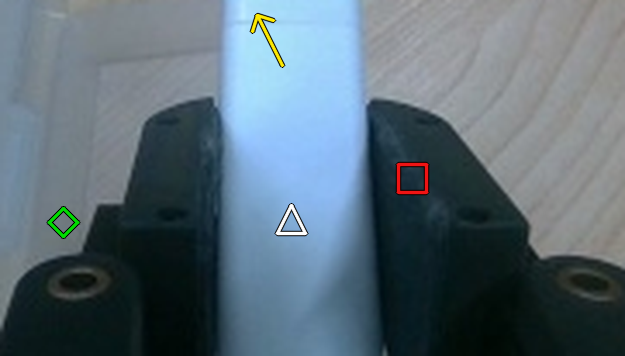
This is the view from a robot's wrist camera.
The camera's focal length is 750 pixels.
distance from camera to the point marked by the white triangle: 9.6 centimetres.
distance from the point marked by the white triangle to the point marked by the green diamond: 9.8 centimetres.
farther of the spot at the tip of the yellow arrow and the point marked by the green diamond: The point marked by the green diamond.
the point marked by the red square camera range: 8.6 centimetres.
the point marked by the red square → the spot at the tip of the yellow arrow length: 3.9 centimetres.
